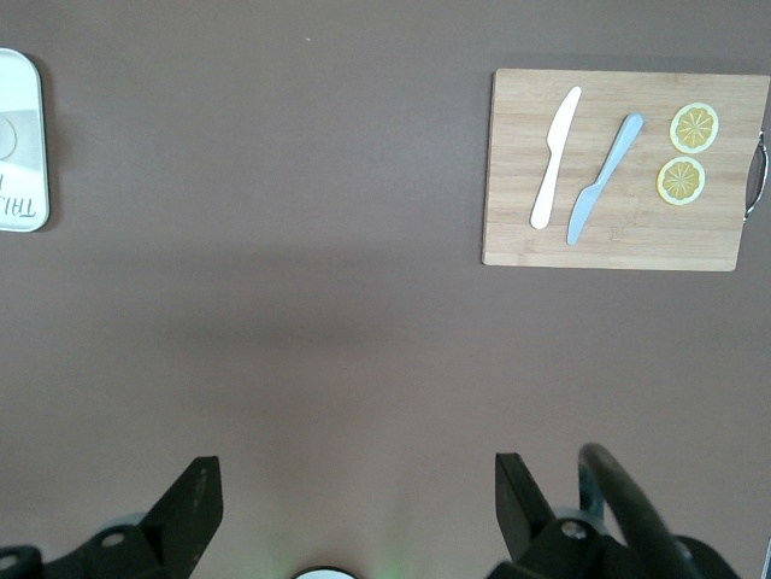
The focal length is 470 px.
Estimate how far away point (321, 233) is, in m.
0.608
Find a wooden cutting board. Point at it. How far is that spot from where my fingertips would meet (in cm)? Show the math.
Where the fingertips would meet: pixel (357, 461), depth ~ 16.4 cm
Wooden cutting board: pixel (633, 232), depth ~ 59.2 cm
Forward = object depth - fingertip depth = 59.2 - 16.4 = 42.8 cm
Right of the fingertips ~ 32.4 cm
Down from the fingertips ~ -13.6 cm
Total distance = sqrt(forward**2 + right**2 + down**2) = sqrt(42.8**2 + 32.4**2 + (-13.6)**2) = 55.4 cm
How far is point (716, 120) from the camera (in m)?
0.565
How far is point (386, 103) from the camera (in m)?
0.575
